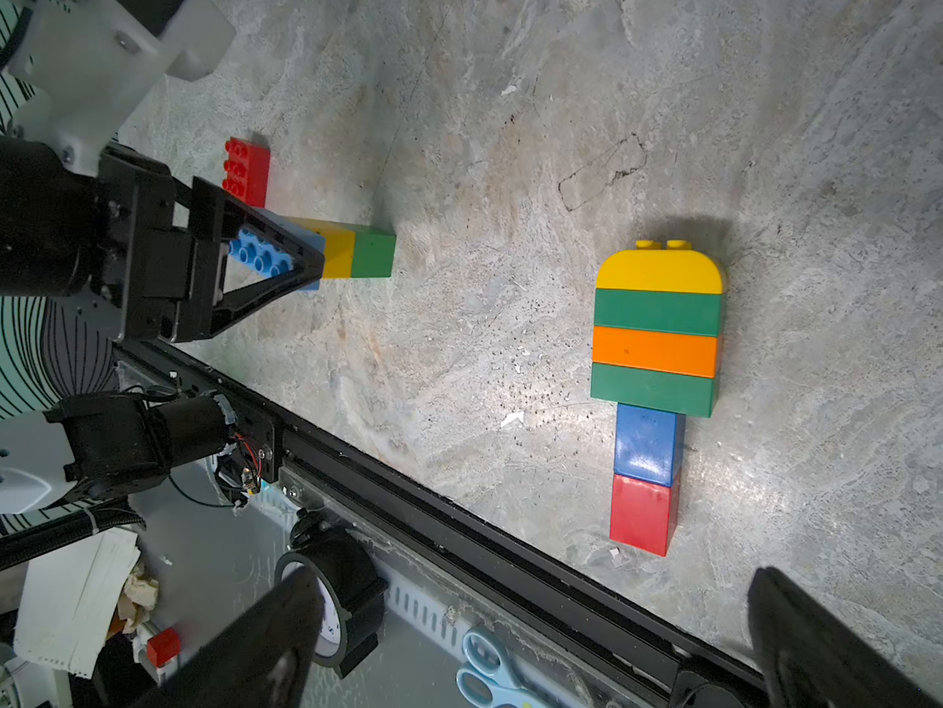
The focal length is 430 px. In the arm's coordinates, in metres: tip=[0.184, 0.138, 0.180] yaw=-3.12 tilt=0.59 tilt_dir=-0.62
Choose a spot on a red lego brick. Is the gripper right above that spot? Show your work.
Red lego brick: pixel (642, 504)
Going straight down, the gripper lands at: (666, 421)
Error right in the picture ≈ -0.011 m
Error up in the picture ≈ -0.046 m
Picture right, in the arm's axes = (cos(yaw), sin(yaw)) = (cos(-3.12), sin(-3.12)) = (-1.000, -0.022)
Picture up, in the arm's axes = (-sin(yaw), cos(yaw)) = (0.022, -1.000)
Move = error right × picture right + error up × picture up = -0.011 × (-1.000, -0.022) + (-0.046) × (0.022, -1.000) = (0.010, 0.046) m
New position = tip + move = (0.184, 0.138) + (0.010, 0.046) = (0.194, 0.184) m
Length of the move = √(0.010² + 0.046²) = 0.047 m
Lined up (within 0.02 m)? 0.047 ≥ 0.02, so no
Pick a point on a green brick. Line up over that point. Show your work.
Green brick: pixel (672, 393)
Going straight down, the gripper lands at: (666, 421)
Error right in the picture ≈ 0.002 m
Error up in the picture ≈ 0.014 m
Picture right, in the arm's axes = (cos(yaw), sin(yaw)) = (cos(-3.12), sin(-3.12)) = (-1.000, -0.022)
Picture up, in the arm's axes = (-sin(yaw), cos(yaw)) = (0.022, -1.000)
Move = error right × picture right + error up × picture up = 0.002 × (-1.000, -0.022) + 0.014 × (0.022, -1.000) = (-0.002, -0.014) m
New position = tip + move = (0.184, 0.138) + (-0.002, -0.014) = (0.182, 0.124) m
Length of the move = √((-0.002)² + (-0.014)²) = 0.014 m
Lined up already (within 0.02 m)? 0.014 < 0.02, so yes
